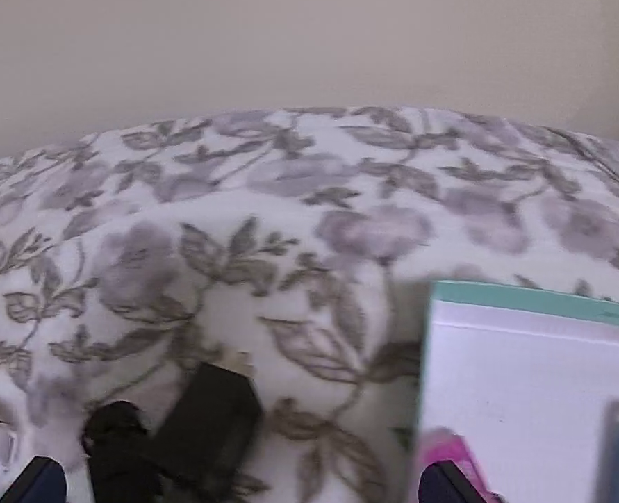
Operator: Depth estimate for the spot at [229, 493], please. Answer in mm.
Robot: About 167 millimeters.
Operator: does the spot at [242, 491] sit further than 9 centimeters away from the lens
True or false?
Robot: true
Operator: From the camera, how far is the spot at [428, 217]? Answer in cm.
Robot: Maybe 26.7 centimeters.
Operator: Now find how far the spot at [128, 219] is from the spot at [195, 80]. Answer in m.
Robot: I'd say 0.172 meters.
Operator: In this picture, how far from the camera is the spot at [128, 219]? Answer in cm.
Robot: I'd estimate 28.8 centimeters.
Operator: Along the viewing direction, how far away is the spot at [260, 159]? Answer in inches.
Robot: About 12.8 inches from the camera.
